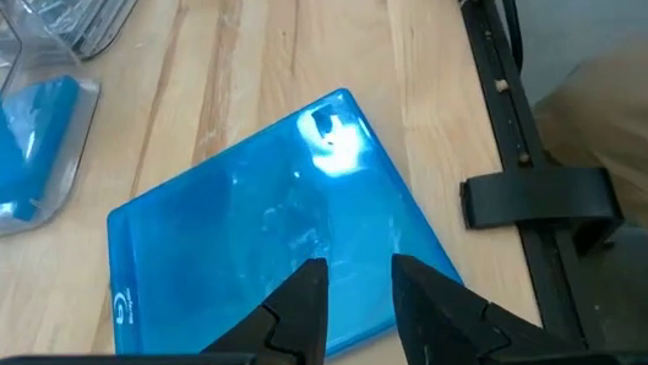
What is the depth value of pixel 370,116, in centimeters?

About 24.2 cm.

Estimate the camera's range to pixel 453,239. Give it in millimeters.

About 191 mm.

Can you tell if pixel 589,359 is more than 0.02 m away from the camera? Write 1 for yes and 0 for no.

1

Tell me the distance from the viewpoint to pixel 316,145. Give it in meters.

About 0.221 m.

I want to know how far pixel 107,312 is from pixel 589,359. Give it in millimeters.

About 258 mm.

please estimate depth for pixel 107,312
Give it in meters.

About 0.233 m.

